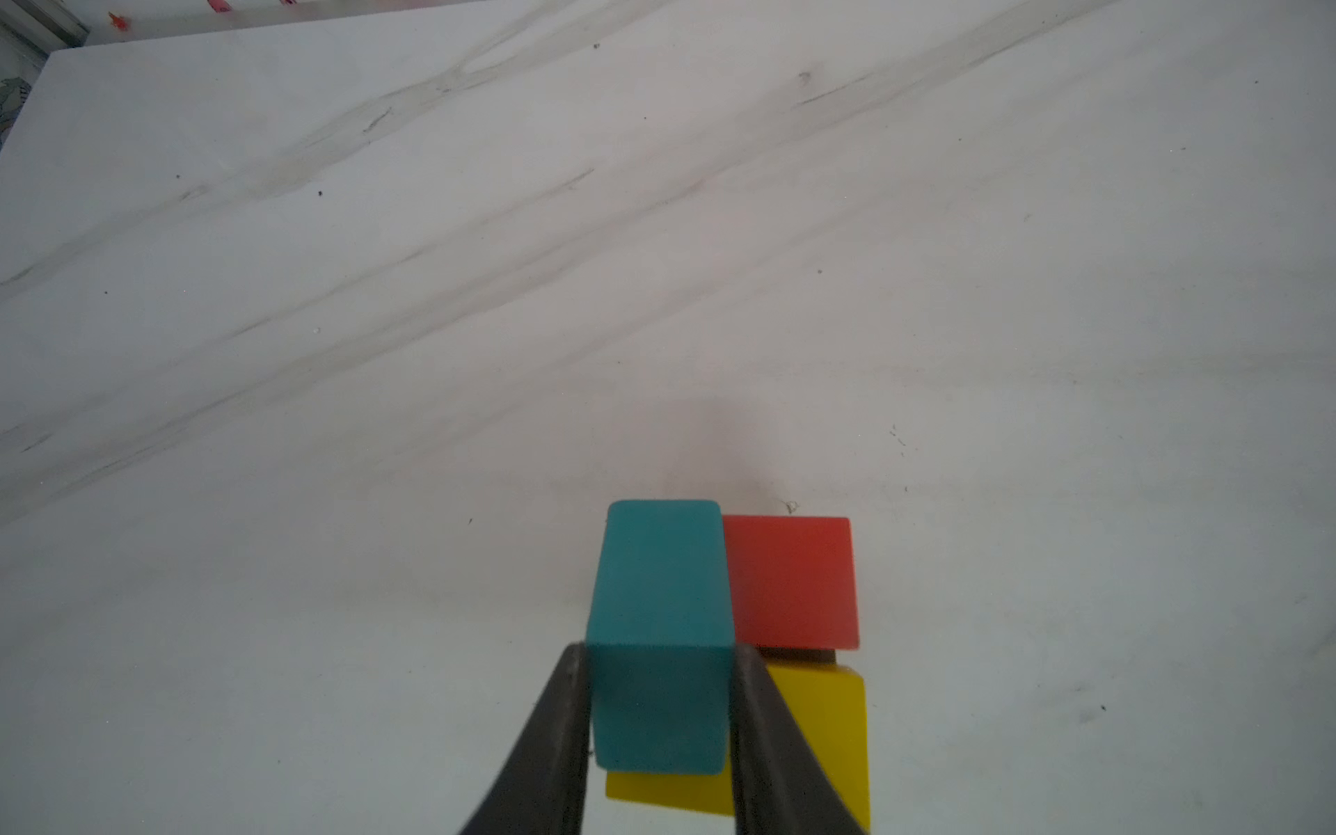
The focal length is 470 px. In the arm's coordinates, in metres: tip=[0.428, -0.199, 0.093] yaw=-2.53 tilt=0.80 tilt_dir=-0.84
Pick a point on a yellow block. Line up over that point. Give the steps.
Yellow block: at (818, 688)
Where the gripper would land: (657, 676)
Gap right in the picture ≈ 0.036 m
Gap up in the picture ≈ -0.007 m
Picture right, in the arm's axes = (cos(yaw), sin(yaw)) = (cos(-2.53), sin(-2.53)) = (-0.819, -0.574)
Picture up, in the arm's axes = (-sin(yaw), cos(yaw)) = (0.574, -0.819)
Move = gap right × picture right + gap up × picture up = 0.036 × (-0.819, -0.574) + (-0.007) × (0.574, -0.819) = (-0.034, -0.015) m
Target = tip + move = (0.428, -0.199) + (-0.034, -0.015) = (0.394, -0.214) m
Length of the move = √((-0.034)² + (-0.015)²) = 0.037 m
Lined up to begin with (within 0.02 m)? 0.037 ≥ 0.02, so no
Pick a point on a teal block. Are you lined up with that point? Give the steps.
Teal block: at (661, 613)
Where the gripper would land: (657, 676)
Gap right in the picture ≈ 0.000 m
Gap up in the picture ≈ 0.011 m
Picture right, in the arm's axes = (cos(yaw), sin(yaw)) = (cos(-2.53), sin(-2.53)) = (-0.819, -0.574)
Picture up, in the arm's axes = (-sin(yaw), cos(yaw)) = (0.574, -0.819)
Move = gap right × picture right + gap up × picture up = 0.000 × (-0.819, -0.574) + 0.011 × (0.574, -0.819) = (0.006, -0.009) m
Target = tip + move = (0.428, -0.199) + (0.006, -0.009) = (0.434, -0.208) m
Length of the move = √(0.006² + (-0.009)²) = 0.011 m
Lined up (within 0.02 m)? 0.011 < 0.02, so yes
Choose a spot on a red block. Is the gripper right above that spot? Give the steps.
Red block: at (790, 554)
Where the gripper would land: (657, 676)
Gap right in the picture ≈ 0.031 m
Gap up in the picture ≈ 0.022 m
Picture right, in the arm's axes = (cos(yaw), sin(yaw)) = (cos(-2.53), sin(-2.53)) = (-0.819, -0.574)
Picture up, in the arm's axes = (-sin(yaw), cos(yaw)) = (0.574, -0.819)
Move = gap right × picture right + gap up × picture up = 0.031 × (-0.819, -0.574) + 0.022 × (0.574, -0.819) = (-0.013, -0.036) m
Target = tip + move = (0.428, -0.199) + (-0.013, -0.036) = (0.415, -0.235) m
Length of the move = √((-0.013)² + (-0.036)²) = 0.038 m
Lined up (within 0.02 m)? 0.038 ≥ 0.02, so no
